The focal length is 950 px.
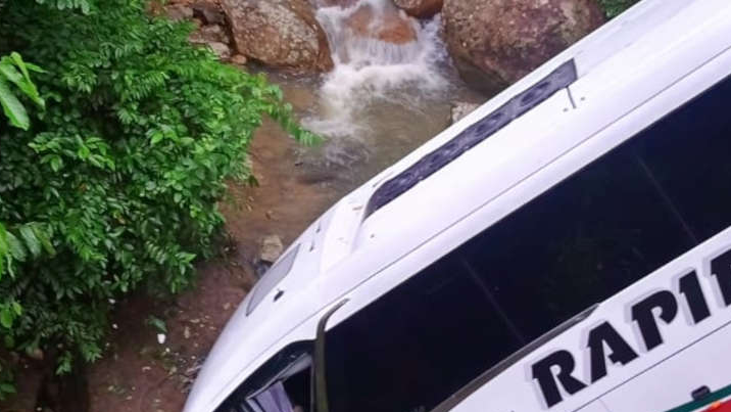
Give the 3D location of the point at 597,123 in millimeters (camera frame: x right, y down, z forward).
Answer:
(1058, -376, 4309)

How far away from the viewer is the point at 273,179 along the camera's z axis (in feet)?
30.2

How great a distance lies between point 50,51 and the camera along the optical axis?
604 centimetres

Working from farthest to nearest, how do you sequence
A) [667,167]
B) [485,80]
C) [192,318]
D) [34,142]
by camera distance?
[485,80] → [192,318] → [34,142] → [667,167]

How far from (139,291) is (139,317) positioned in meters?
0.18

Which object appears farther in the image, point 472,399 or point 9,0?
point 9,0

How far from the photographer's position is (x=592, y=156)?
4.28 m

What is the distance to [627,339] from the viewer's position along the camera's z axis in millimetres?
4411

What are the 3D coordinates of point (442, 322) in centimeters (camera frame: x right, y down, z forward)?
(37, 56, 452)

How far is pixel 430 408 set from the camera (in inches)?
183

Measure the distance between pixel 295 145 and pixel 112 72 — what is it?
3.60 m

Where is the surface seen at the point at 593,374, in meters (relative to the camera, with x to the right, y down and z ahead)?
(1.08, 0.80, 4.46)

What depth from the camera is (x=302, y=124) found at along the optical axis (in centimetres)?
995

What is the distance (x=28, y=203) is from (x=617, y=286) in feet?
11.6

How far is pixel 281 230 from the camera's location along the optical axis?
8.45 metres

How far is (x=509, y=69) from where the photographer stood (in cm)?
989

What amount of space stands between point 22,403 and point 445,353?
129 inches

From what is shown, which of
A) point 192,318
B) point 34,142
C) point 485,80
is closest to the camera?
point 34,142

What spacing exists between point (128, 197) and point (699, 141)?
3.57m

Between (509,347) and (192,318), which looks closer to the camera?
(509,347)

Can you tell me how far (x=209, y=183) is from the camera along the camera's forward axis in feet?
21.0

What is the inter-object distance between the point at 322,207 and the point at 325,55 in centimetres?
270

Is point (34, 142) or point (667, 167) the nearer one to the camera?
point (667, 167)
